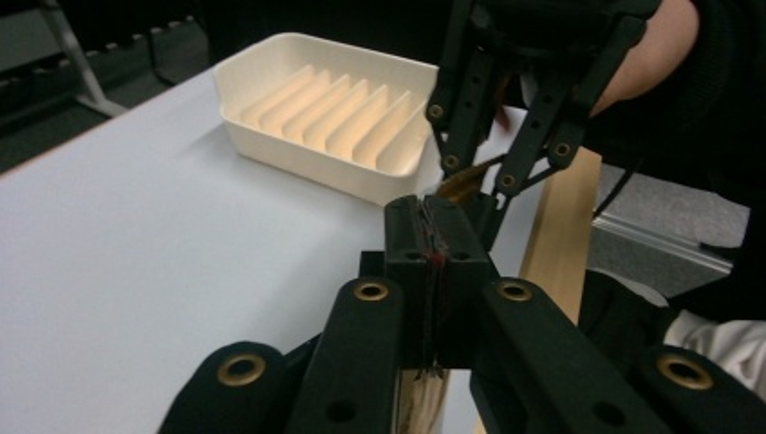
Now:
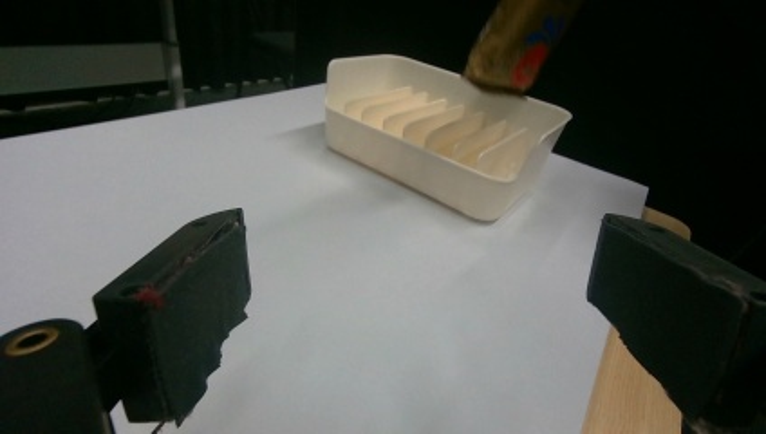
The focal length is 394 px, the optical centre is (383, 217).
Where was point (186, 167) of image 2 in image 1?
[98, 220]
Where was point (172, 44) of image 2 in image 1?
[52, 8]
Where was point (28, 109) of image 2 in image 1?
out of view
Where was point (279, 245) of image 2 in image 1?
[205, 291]
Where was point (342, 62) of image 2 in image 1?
[228, 63]
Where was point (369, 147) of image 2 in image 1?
[277, 153]
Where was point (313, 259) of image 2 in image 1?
[239, 299]
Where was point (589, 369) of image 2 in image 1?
hidden
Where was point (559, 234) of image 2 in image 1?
hidden
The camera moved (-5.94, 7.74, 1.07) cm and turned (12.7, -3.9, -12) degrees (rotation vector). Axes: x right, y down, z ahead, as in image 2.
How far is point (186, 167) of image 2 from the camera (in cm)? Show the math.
Same point in image 1: (98, 220)
Lens distortion: small
Corrected for the turn = (98, 220) rotated by (-12.7, 3.9, 12) degrees = (131, 251)
Parallax in y = 251 - 167 = 84 px
Pixels from centre = 251 - 217 = 34 px
Depth = (focal length * move down - pixels from centre * move ahead) / parallax = (394 * 7.74 - 34 * 1.07) / 84 = (3049.56 - 36.38) / 84 = 3013.18 / 84 = 35.9 cm
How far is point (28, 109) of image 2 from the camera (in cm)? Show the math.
Same point in image 1: out of view, so can't triangulate
Depth ≈ 169.1 cm
